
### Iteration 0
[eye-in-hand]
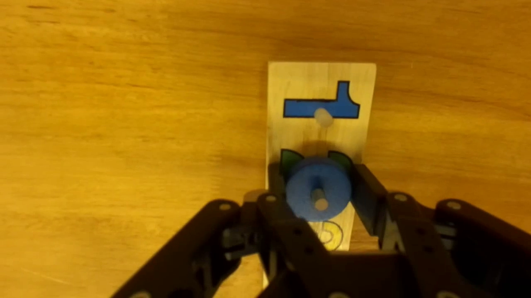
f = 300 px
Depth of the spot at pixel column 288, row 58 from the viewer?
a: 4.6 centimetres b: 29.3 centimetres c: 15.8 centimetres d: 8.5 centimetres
c

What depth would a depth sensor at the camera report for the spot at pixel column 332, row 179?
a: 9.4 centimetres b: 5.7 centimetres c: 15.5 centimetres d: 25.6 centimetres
c

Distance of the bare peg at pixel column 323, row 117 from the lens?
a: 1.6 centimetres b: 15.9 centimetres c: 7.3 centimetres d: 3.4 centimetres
b


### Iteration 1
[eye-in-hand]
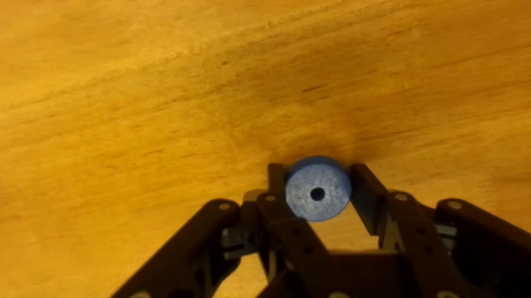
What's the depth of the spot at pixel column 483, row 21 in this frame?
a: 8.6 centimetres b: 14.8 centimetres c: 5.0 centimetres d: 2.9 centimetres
b

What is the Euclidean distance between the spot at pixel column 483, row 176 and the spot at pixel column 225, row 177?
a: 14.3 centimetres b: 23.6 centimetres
a

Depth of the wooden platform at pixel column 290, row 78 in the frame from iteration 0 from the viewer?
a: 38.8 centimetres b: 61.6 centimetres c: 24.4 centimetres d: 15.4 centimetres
d

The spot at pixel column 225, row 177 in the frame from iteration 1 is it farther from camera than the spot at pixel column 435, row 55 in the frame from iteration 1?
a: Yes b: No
a

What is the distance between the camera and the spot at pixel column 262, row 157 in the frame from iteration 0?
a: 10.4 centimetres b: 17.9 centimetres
b

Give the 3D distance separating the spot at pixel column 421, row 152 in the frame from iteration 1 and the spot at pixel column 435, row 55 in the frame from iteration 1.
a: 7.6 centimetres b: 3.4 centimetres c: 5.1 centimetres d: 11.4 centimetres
c

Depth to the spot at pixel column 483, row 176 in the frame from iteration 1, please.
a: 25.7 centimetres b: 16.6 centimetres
b

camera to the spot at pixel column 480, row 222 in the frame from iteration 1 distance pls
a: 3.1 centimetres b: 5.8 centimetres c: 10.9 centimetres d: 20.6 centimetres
c

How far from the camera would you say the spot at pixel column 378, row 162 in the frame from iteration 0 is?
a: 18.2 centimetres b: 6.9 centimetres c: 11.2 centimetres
a

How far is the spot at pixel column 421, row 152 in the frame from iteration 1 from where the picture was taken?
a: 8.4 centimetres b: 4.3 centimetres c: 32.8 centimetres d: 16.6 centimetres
d

